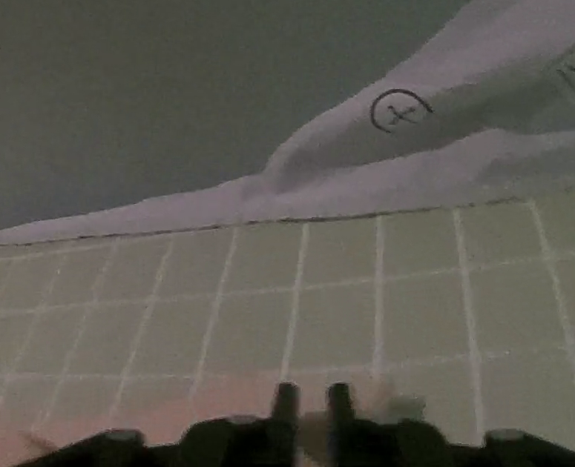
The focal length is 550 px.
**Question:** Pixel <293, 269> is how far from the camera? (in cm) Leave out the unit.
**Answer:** 24.1

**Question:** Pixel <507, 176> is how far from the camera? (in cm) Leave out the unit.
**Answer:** 24.2

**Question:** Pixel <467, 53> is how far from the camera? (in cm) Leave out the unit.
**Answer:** 22.4

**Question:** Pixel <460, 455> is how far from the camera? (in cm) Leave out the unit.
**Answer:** 8.3

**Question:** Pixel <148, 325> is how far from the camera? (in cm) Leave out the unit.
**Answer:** 23.9

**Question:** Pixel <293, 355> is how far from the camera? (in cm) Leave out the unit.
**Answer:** 20.4

